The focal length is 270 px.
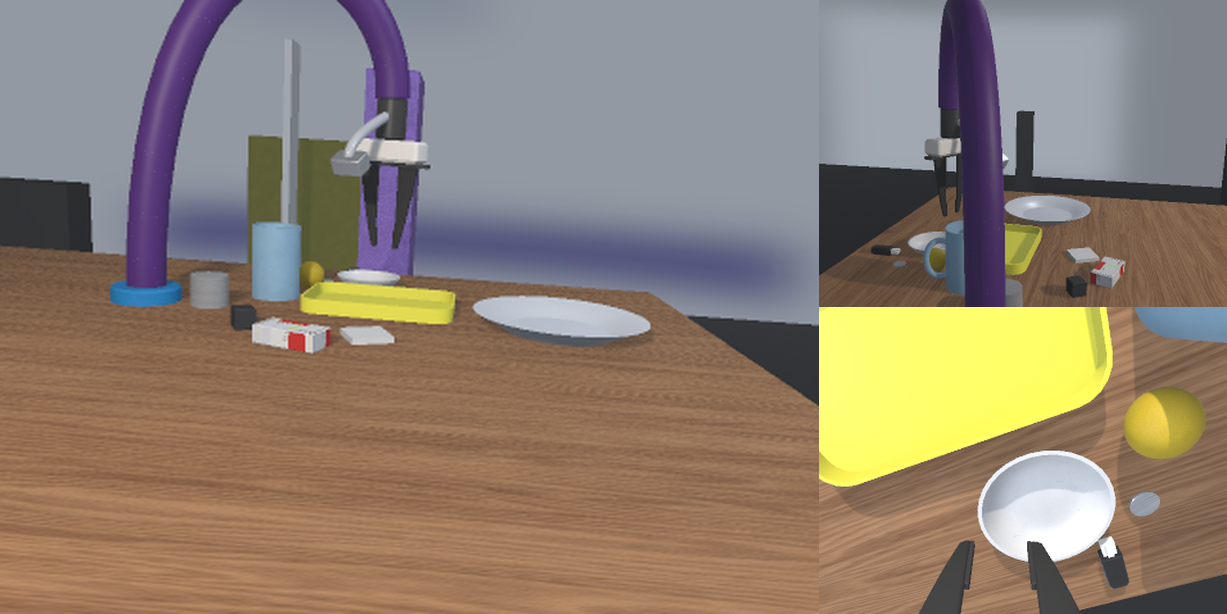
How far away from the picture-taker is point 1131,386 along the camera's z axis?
0.187m

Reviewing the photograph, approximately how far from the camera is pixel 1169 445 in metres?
0.160

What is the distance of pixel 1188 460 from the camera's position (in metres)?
0.214

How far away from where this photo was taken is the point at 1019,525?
22.3 centimetres

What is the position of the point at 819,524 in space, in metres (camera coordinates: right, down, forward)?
(-0.173, 0.054, 0.213)

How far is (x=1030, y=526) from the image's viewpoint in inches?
8.86

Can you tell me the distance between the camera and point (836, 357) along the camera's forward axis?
0.160m

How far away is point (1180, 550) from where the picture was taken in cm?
25.5

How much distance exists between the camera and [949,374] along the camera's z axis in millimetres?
170

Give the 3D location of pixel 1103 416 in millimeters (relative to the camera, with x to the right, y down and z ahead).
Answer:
(54, -29, 194)

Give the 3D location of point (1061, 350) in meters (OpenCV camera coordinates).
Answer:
(0.022, -0.065, 0.171)

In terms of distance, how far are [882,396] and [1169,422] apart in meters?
0.171

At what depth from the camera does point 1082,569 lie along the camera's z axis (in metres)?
0.257
